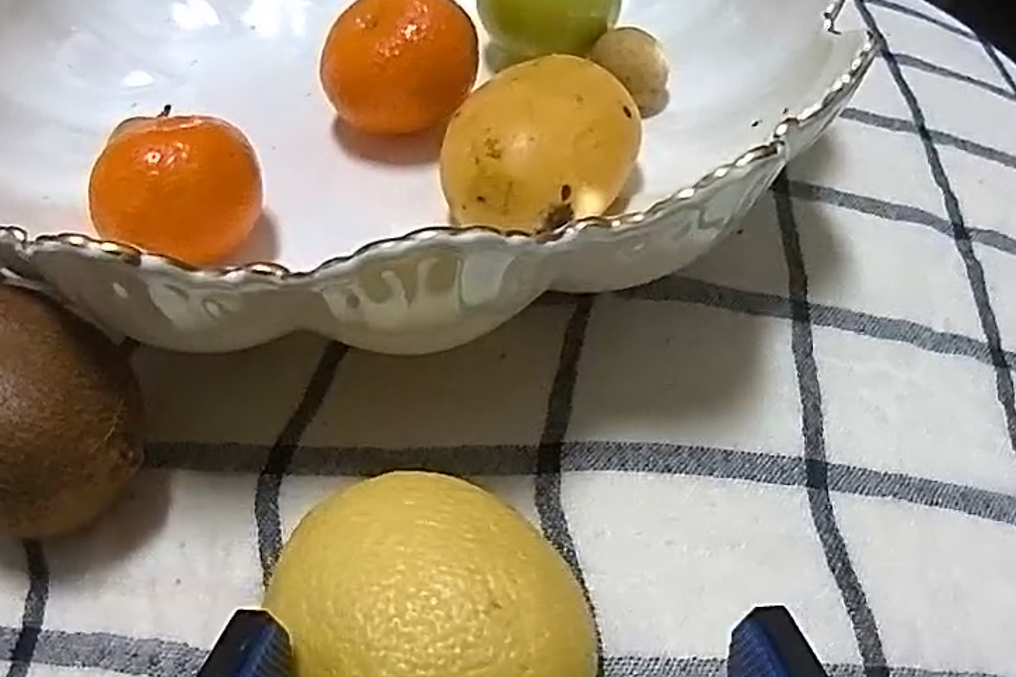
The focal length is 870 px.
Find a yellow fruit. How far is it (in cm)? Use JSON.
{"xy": [541, 143], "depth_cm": 20.1}
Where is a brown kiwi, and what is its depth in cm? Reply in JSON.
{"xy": [13, 409], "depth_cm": 15.1}
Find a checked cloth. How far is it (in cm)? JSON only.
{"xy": [917, 442], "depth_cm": 20.0}
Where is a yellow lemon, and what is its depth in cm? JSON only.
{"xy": [433, 645], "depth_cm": 11.7}
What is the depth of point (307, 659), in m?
0.12
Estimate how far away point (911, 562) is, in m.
0.18
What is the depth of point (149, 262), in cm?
13.9
